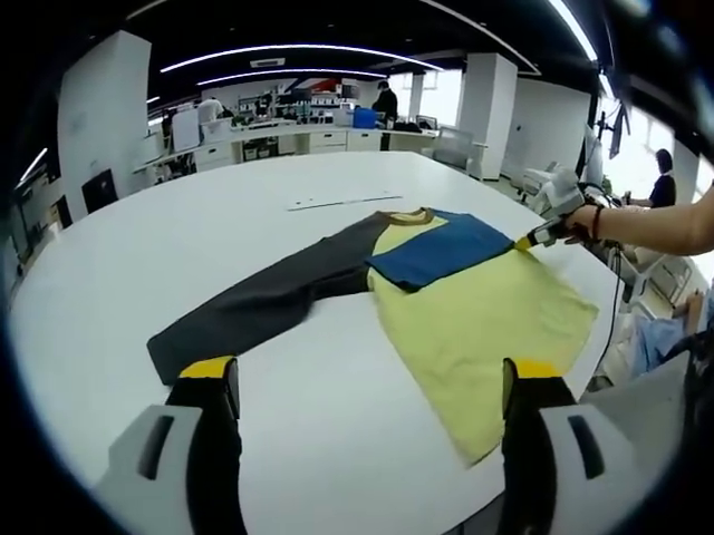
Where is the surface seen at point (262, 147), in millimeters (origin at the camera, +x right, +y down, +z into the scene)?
(-2119, -2317, 4000)

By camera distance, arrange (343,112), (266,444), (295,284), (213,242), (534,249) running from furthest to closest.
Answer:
(343,112), (534,249), (213,242), (295,284), (266,444)

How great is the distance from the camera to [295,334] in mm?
244

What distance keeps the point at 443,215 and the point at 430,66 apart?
19.749 feet

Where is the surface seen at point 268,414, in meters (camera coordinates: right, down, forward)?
(-0.090, 0.137, 0.167)

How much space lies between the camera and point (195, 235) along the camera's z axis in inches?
15.68

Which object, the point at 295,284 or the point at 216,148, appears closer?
the point at 295,284

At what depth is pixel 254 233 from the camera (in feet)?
1.348

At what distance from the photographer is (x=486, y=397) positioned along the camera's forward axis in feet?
0.612

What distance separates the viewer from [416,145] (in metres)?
3.124

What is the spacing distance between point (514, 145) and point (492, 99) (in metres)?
1.296

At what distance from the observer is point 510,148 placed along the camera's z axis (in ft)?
12.829

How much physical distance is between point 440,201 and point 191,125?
7.465 feet

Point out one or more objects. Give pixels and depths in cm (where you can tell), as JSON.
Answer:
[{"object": "yellow shirt", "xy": [491, 323], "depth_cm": 26.7}, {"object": "thin pale strip", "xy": [335, 202], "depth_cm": 53.6}, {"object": "standing person", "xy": [665, 178]}, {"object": "brown collar", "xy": [408, 215], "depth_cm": 49.0}, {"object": "round white table", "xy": [223, 223], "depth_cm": 44.1}]

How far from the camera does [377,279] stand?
31.8 cm

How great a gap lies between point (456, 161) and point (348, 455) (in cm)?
302.1

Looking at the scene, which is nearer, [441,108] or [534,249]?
[534,249]

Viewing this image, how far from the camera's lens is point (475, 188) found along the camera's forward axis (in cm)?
73.8
